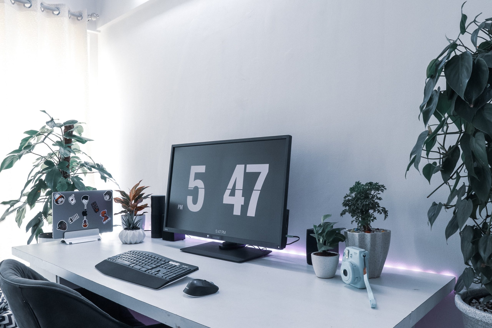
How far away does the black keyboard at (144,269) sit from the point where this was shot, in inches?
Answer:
64.1in
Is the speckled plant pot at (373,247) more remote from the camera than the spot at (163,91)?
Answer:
Nope
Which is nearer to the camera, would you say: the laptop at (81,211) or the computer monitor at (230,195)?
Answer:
The computer monitor
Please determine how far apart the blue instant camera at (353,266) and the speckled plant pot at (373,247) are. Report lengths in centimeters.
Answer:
13.0cm
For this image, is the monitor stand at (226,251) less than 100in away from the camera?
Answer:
Yep
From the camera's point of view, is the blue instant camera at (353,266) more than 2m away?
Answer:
Nope
